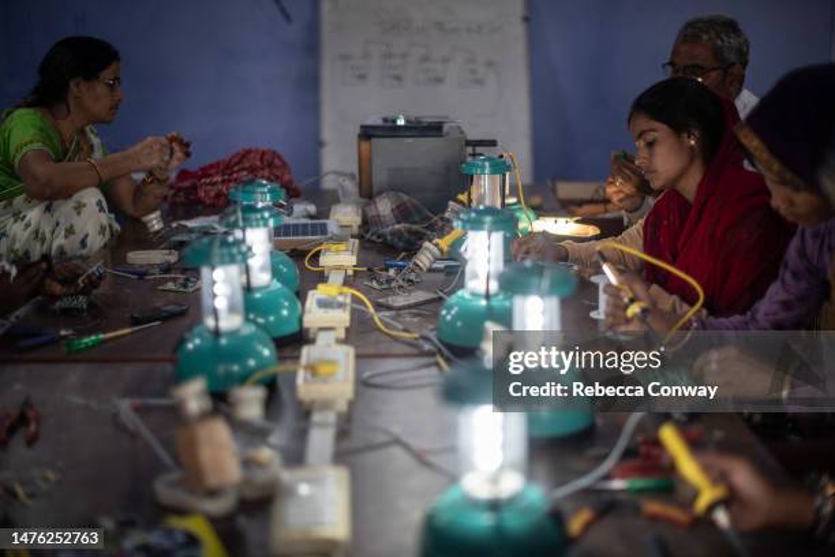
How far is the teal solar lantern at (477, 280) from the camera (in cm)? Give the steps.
Endpoints: (494, 207), (467, 353)
True size: about 29.2 cm
Size in pixels = sqrt((494 - 467)^2 + (353 - 207)^2) = 148 px
Focal length: about 860 px
Depth = focal length * true size / size in pixels = 860 * 29.2 / 148 = 169.7 cm
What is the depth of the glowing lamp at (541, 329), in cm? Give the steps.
Endpoints: (535, 261), (555, 437)
True size: about 27.9 cm
Size in pixels = sqrt((555 - 535)^2 + (437 - 261)^2) = 177 px
Depth = focal length * true size / size in pixels = 860 * 27.9 / 177 = 135.6 cm
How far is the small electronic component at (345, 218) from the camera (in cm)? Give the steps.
Endpoints: (329, 218), (362, 218)
True size: about 11.6 cm
Size in pixels = 362 - 329 = 33 px
Depth = focal length * true size / size in pixels = 860 * 11.6 / 33 = 302.3 cm
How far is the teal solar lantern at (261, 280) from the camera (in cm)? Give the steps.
Endpoints: (247, 205), (282, 340)
True size: about 28.6 cm
Size in pixels = sqrt((282 - 247)^2 + (340 - 205)^2) = 139 px
Depth = focal length * true size / size in pixels = 860 * 28.6 / 139 = 176.9 cm
